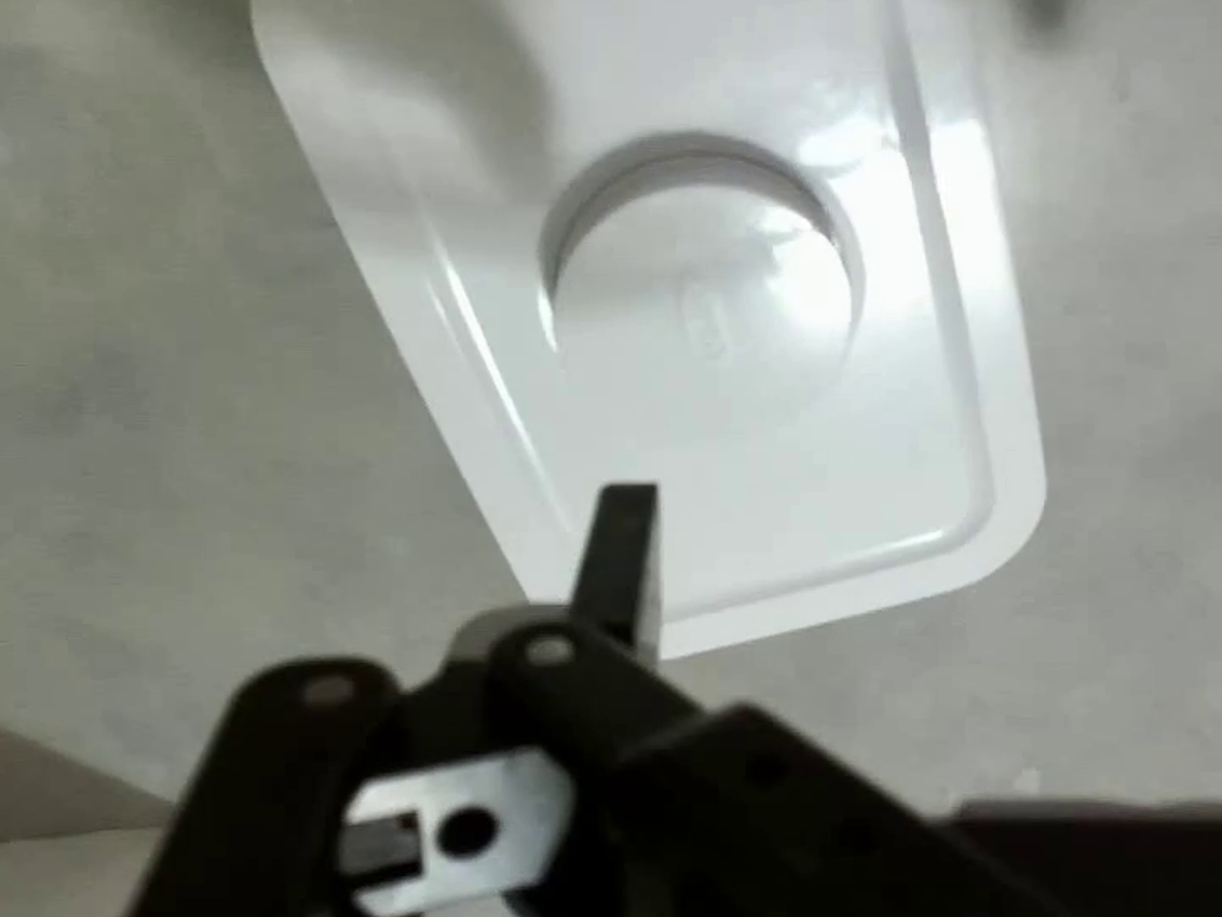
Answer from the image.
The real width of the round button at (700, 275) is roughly 4.9 cm.
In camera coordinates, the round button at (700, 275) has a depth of 20.2 cm.
